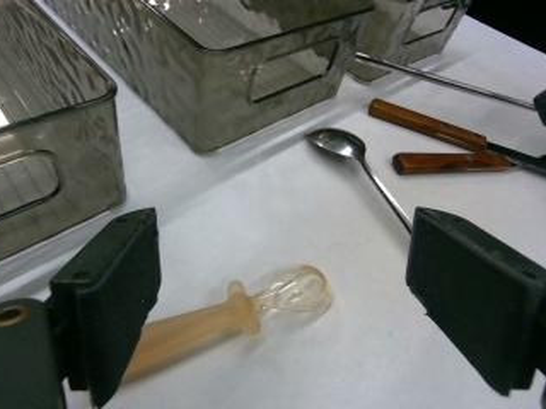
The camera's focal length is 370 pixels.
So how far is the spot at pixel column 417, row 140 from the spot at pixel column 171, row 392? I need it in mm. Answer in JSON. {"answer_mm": 258}
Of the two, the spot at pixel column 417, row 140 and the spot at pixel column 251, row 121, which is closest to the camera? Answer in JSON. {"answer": "spot at pixel column 251, row 121"}
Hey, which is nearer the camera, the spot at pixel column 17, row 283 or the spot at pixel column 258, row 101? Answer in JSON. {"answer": "spot at pixel column 17, row 283"}
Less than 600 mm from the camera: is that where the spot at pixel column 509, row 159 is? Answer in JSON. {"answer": true}
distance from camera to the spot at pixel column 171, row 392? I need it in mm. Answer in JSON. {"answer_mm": 157}
